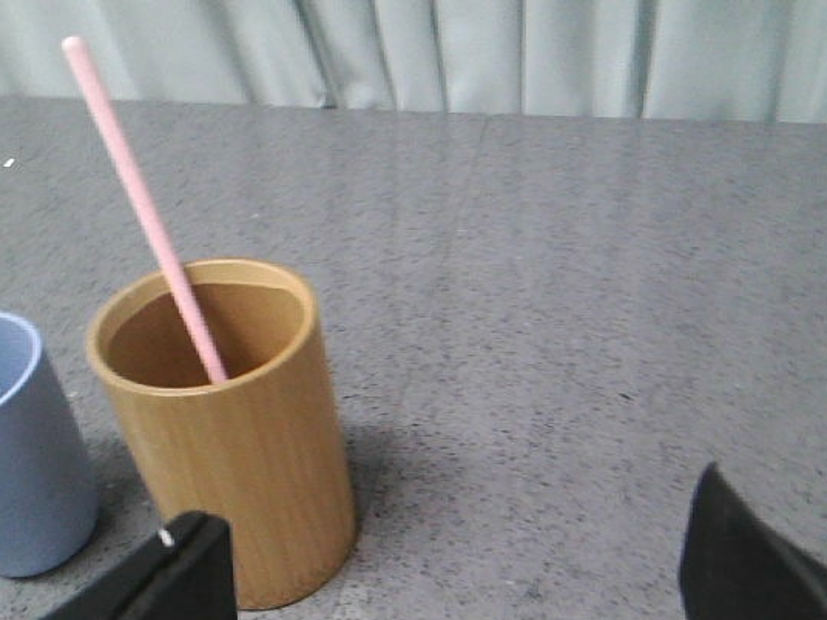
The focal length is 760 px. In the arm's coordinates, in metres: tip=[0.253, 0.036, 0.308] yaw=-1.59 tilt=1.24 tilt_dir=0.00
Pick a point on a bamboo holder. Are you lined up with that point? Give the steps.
Bamboo holder: at (239, 431)
Spot straight below the gripper: below the image
Error right in the image: about -0.078 m
Error up in the image: about 0.116 m
Image right, in the arm's axes = (cos(yaw), sin(yaw)) = (cos(-1.59), sin(-1.59)) = (-0.019, -1.000)
Image up, in the arm's axes = (-sin(yaw), cos(yaw)) = (1.000, -0.019)
Move = error right * image right + error up * image up = -0.078 * (-0.019, -1.000) + 0.116 * (1.000, -0.019) = (0.117, 0.076) m
Goal = tip + move = (0.253, 0.036) + (0.117, 0.076) = (0.370, 0.112) m
Length of the move = sqrt(0.117^2 + 0.076^2) = 0.140 m
Lined up (within 0.02 m)? 0.140 >= 0.02, so no
